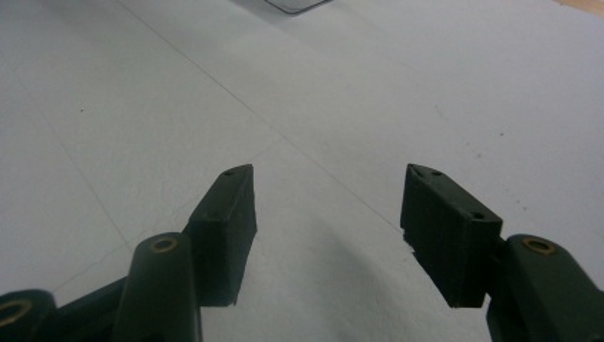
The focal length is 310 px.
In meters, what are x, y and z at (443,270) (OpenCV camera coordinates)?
(0.035, 0.025, 0.077)

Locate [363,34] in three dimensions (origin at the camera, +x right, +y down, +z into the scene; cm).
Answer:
(4.9, -10.6, 24.0)

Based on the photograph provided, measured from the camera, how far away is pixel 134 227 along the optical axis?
141 mm

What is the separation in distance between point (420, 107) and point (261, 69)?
0.11 m

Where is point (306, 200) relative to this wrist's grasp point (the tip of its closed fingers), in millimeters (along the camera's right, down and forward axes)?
(-6, 8, 40)

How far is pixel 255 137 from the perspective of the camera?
0.574 feet

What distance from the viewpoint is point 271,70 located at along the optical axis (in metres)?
0.21

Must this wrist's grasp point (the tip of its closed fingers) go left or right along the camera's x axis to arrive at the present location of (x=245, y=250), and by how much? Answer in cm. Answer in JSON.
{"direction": "left", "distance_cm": 2.5}

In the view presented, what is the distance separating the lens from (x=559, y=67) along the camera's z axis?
22.4 centimetres

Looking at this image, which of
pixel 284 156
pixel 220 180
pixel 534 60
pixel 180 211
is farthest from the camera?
pixel 534 60

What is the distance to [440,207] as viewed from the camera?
7.7 centimetres

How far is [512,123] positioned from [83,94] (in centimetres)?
26.5

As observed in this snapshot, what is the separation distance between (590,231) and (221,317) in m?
0.17

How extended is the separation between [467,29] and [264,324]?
26.5cm

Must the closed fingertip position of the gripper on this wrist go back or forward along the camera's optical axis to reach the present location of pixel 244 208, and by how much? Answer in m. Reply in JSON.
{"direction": "back", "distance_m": 0.024}

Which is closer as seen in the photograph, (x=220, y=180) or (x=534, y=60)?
(x=220, y=180)

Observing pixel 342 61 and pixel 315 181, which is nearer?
pixel 315 181

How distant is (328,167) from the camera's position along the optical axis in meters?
0.16

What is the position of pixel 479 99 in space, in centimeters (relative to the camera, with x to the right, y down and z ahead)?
(11.6, -4.7, 20.1)

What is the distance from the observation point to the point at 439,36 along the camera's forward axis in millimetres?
243

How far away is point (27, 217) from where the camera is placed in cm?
14.1

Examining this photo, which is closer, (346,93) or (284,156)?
(284,156)

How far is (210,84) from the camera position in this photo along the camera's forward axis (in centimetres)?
20.0

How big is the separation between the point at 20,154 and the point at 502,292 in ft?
0.71

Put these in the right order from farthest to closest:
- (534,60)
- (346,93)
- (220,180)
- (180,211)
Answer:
(534,60)
(346,93)
(180,211)
(220,180)

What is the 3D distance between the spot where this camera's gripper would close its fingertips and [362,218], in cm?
4.3

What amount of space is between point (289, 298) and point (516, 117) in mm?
176
